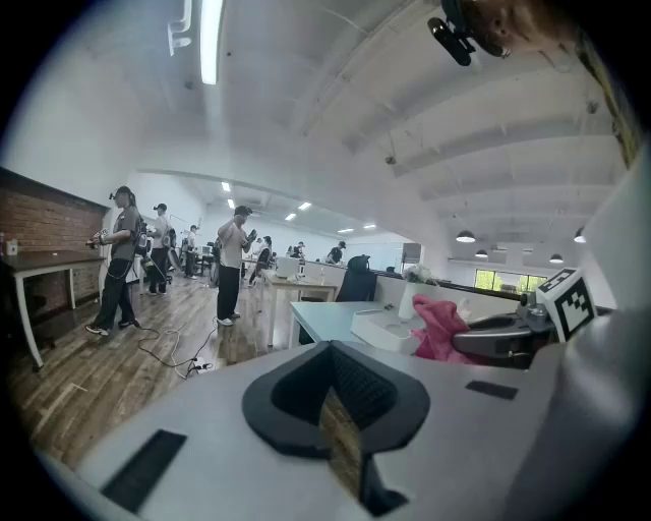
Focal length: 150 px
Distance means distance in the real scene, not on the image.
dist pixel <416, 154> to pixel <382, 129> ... 0.991 m.
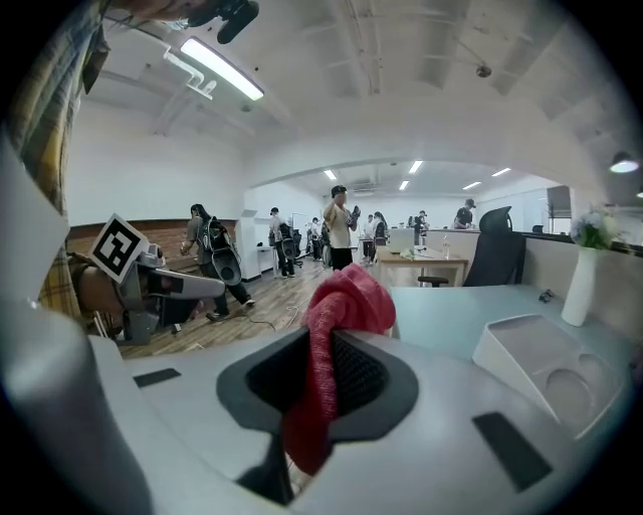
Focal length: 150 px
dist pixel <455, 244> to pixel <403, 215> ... 3.929 m.
